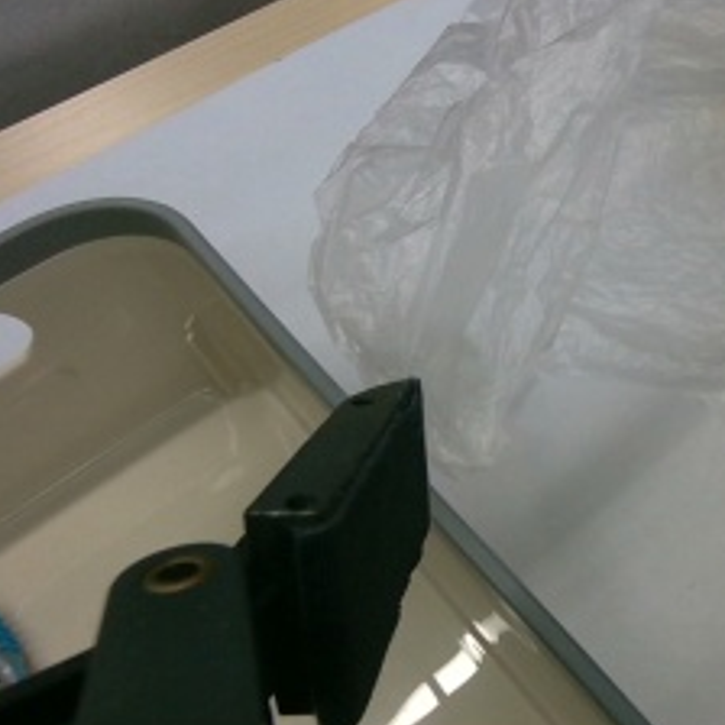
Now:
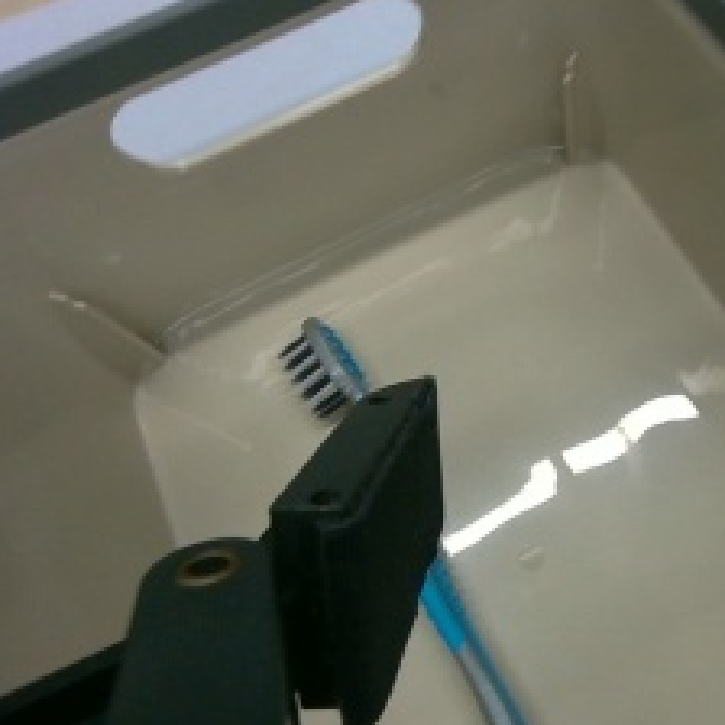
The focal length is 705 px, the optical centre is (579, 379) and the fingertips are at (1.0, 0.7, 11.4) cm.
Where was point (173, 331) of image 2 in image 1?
out of view
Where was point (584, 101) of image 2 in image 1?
[219, 349]
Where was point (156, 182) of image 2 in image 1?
out of view
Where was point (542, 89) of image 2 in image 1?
[177, 347]
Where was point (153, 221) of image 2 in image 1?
out of view
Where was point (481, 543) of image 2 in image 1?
out of view
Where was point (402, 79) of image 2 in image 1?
[30, 368]
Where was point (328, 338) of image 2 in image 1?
out of view
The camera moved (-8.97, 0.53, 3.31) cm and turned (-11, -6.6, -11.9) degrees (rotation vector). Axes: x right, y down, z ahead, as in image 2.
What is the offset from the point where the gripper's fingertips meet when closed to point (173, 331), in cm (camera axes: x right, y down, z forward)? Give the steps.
Same point in image 1: out of view, so can't triangulate
Estimated depth ≈ 22.1 cm
Right of the camera = (x - centre x) × depth / focal length = (173 - 579) × 22.1 / 705 = -12.7 cm
Down from the camera = (y - centre y) × depth / focal length = (331 - 379) × 22.1 / 705 = -1.5 cm
Offset = (right, down, depth) - fingertips = (-12.7, -1.5, 22.1) - (1.0, 0.7, 11.4) = (-13.7, -2.2, 10.7) cm
Would closing now pinch that exact spot? no
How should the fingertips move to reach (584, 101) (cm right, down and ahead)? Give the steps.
Same point in image 1: (219, 349)
Lens distortion: small
Corrected for the turn = (219, 349) rotated by (11, 6.6, 11.9) degrees = (332, 151)
Disparity in x = 332 - 584 = -252 px
Pixels from centre = 332 - 579 = -247 px
Depth = (focal length × move right - pixels from centre × move ahead) / disparity = (705 × (-8.97) - (-247) × 3.31) / (-252) = (-6323.85 - (-817.57)) / (-252) = -5506.28 / (-252) = 21.9 cm
Right of the camera = (x - centre x) × depth / focal length = (584 - 579) × 21.9 / 705 = 0.2 cm
Down from the camera = (y - centre y) × depth / focal length = (101 - 379) × 21.9 / 705 = -8.6 cm
Offset = (right, down, depth) - fingertips = (0.2, -8.6, 21.9) - (1.0, 0.7, 11.4) = (-0.8, -9.3, 10.5) cm
Would closing now pinch that exact spot? no
